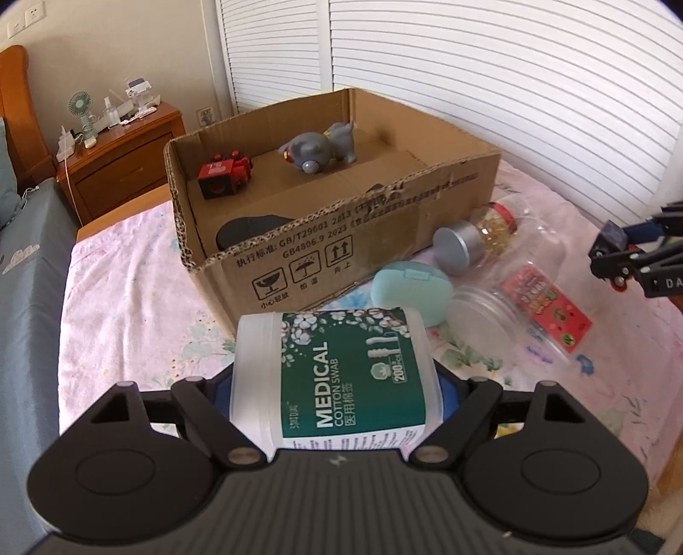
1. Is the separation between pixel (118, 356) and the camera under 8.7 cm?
Nope.
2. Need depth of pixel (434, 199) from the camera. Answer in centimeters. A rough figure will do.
Looks like 22 cm.
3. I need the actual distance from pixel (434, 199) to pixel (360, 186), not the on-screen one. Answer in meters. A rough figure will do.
Looks like 0.10 m.
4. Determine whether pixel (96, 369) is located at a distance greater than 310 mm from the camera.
Nope.
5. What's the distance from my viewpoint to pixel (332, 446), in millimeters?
It's 103 mm away.
